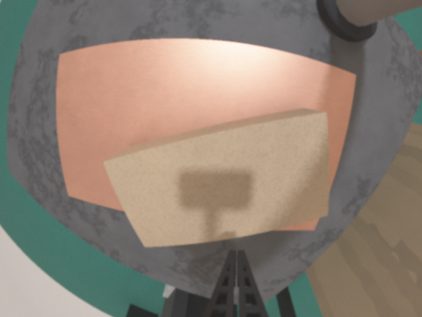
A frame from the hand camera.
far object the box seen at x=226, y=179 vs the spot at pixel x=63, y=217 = the spot at pixel x=63, y=217
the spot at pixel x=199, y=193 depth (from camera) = 17.4 centimetres
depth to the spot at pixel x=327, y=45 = 16.5 centimetres
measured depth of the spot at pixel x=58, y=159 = 24.9 centimetres
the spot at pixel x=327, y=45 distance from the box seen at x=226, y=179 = 20.1 centimetres
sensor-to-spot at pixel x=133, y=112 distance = 21.2 centimetres
